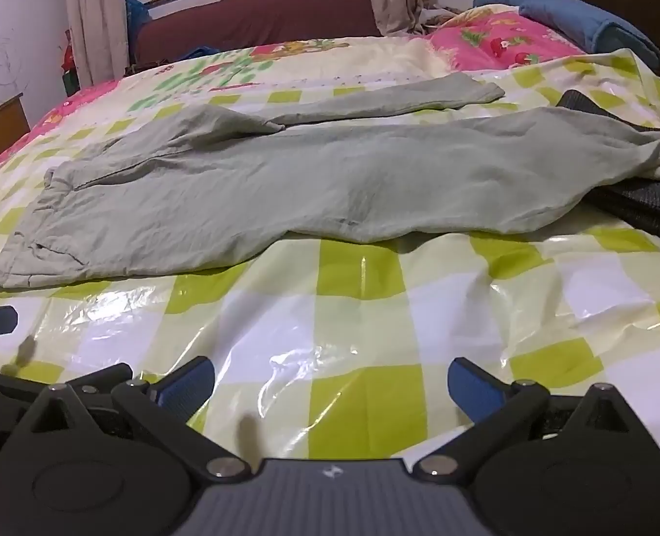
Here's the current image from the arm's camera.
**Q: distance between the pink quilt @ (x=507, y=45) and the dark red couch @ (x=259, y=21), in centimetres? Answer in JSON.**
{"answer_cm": 177.6}

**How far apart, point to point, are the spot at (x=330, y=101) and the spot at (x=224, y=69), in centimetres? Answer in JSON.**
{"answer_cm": 52.3}

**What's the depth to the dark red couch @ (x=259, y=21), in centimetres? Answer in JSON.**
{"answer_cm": 180.0}

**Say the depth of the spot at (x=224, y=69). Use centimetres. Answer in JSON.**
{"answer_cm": 82.9}

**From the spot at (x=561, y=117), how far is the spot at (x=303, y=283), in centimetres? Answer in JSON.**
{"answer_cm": 29.5}

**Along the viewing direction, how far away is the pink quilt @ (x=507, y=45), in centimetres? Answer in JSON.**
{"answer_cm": 59.4}

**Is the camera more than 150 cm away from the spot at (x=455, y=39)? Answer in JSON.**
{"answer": false}

